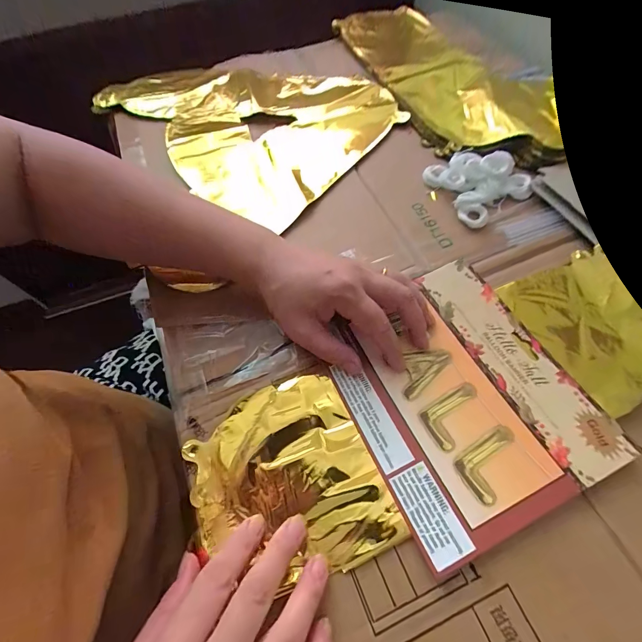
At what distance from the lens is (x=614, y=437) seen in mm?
235

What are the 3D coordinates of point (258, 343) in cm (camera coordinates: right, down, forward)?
(-5.5, 2.0, 29.7)

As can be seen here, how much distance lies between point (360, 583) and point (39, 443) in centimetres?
21.1

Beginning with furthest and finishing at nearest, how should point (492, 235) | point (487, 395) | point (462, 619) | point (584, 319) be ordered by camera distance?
point (492, 235)
point (584, 319)
point (487, 395)
point (462, 619)

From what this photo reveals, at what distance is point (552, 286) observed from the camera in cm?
30.7

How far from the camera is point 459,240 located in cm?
34.0

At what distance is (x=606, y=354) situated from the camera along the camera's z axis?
0.271 m

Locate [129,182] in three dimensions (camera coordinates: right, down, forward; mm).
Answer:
(-152, -110, 269)

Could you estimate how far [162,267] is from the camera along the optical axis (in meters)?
0.302

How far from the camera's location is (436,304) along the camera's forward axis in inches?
11.80

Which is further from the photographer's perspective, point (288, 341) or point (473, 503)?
point (288, 341)

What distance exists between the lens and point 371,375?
271 millimetres

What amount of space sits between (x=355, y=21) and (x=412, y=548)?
784 millimetres

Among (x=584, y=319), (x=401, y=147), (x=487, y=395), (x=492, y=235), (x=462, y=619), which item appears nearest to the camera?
(x=462, y=619)

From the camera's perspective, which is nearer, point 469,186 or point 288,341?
point 288,341

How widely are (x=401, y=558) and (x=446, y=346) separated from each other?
154 millimetres

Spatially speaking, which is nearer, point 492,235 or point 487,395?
point 487,395

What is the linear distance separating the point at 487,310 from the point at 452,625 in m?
0.222

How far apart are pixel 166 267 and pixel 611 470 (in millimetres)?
370

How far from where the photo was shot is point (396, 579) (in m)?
0.211

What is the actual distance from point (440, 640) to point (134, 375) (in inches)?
16.88

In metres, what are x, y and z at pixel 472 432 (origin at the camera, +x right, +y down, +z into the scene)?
(0.110, 0.081, 0.246)

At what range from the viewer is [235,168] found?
0.400m
